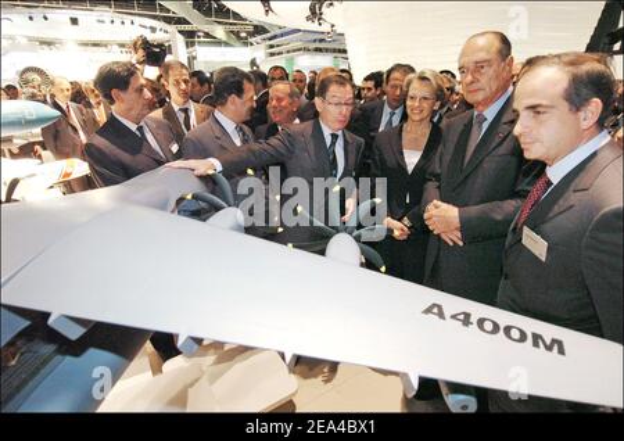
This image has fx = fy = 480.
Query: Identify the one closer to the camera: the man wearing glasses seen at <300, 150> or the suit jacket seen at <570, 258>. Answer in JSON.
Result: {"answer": "suit jacket"}
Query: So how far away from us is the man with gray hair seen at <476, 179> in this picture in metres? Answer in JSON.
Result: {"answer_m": 1.56}
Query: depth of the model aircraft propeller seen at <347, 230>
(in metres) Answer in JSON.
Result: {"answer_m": 1.59}
